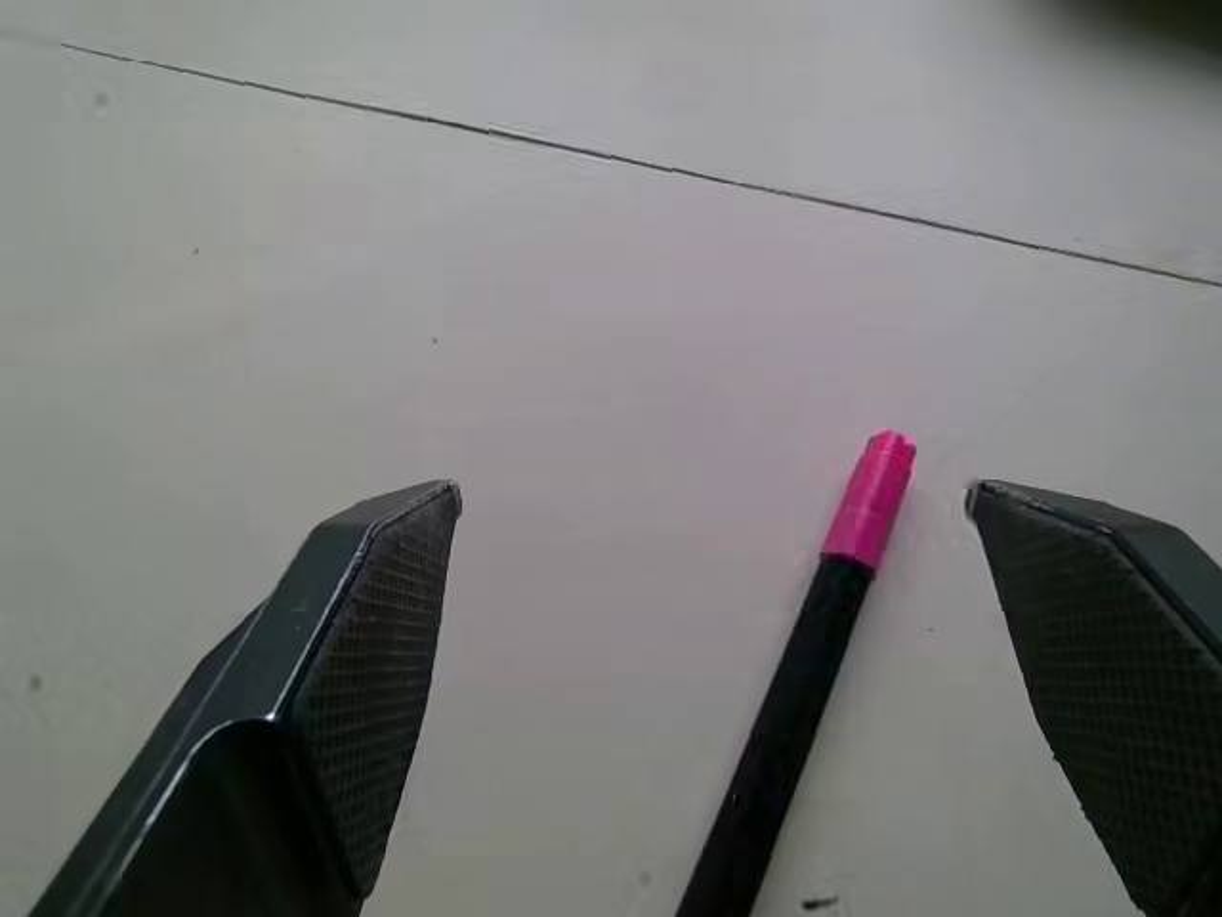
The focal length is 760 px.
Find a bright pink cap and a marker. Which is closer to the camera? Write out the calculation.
Bright pink cap: pixel (877, 493), depth ≈ 16.6 cm
Marker: pixel (783, 709), depth ≈ 14.5 cm
Compare the depths: 14.5 < 16.6
Answer: marker
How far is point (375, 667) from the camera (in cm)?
7.1
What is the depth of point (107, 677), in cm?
15.3
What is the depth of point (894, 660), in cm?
15.4
